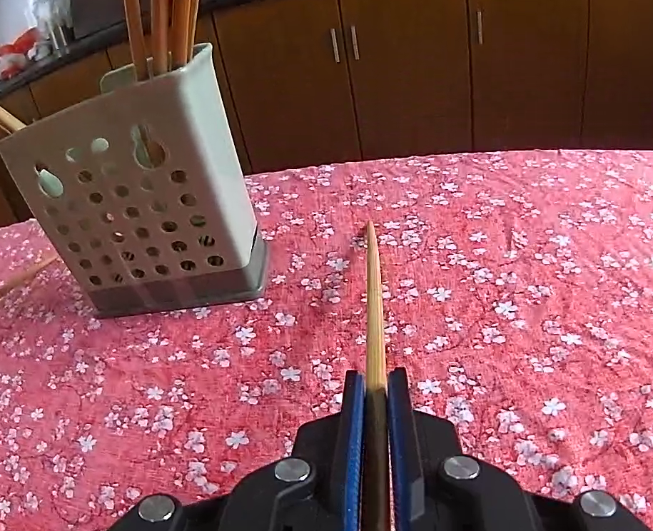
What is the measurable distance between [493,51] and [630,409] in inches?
50.41

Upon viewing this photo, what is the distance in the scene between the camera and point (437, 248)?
26.7cm

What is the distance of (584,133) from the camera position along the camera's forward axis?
129.6 centimetres

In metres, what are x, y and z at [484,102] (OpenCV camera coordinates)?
(0.488, -0.521, 1.266)

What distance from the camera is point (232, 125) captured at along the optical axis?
4.425 feet

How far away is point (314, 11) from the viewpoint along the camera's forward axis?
3.646ft

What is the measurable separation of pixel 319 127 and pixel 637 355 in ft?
4.21

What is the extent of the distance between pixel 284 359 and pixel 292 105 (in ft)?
3.98

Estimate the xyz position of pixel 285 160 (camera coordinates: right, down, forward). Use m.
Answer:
(-0.140, -0.344, 1.429)

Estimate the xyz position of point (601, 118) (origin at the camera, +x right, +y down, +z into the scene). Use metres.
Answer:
(0.940, -0.523, 1.251)

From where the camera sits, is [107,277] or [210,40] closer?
[107,277]

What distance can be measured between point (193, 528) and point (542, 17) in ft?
4.72

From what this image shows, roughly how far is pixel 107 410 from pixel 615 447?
252 millimetres

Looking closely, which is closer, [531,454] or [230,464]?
[531,454]

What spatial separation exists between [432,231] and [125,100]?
0.20m

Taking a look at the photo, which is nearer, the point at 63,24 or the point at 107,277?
the point at 107,277

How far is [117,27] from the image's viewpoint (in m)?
1.34

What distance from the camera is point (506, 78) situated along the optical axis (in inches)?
47.59

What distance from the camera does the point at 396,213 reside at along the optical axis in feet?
0.99

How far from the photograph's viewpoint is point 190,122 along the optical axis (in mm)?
189

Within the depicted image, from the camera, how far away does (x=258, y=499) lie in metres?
0.06

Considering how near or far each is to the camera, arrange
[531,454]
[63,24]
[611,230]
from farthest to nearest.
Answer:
[63,24] → [611,230] → [531,454]

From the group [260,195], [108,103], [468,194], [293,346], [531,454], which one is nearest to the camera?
[531,454]
